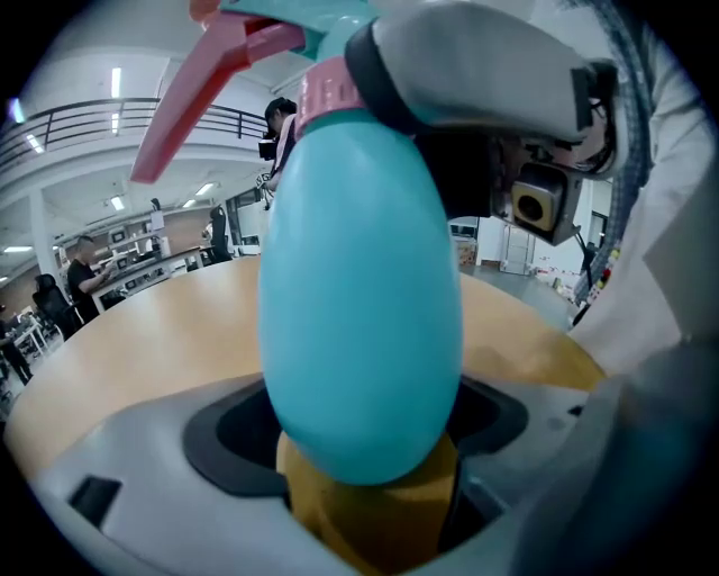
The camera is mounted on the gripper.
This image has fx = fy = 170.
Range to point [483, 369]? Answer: 0.115 meters
